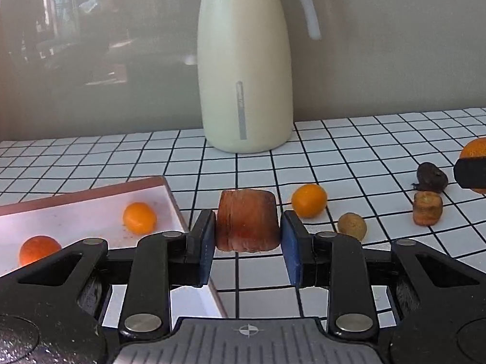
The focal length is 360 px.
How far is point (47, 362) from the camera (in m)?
0.044
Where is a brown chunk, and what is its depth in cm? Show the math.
Position in the image: (247, 220)
Opposite edges: (247, 188), (247, 252)
Size in the image = 252 - 188 = 64 px
True size ≈ 2.7 cm
Depth = focal length · true size / size in the image = 360 · 2.7 / 64 = 15.2 cm
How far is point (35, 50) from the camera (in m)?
0.582
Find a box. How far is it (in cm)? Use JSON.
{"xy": [33, 209], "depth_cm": 31.7}
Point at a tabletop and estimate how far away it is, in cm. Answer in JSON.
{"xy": [370, 146], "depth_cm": 50.2}
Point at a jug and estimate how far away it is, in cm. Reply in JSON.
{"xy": [245, 69], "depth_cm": 46.1}
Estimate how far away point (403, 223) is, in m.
0.332
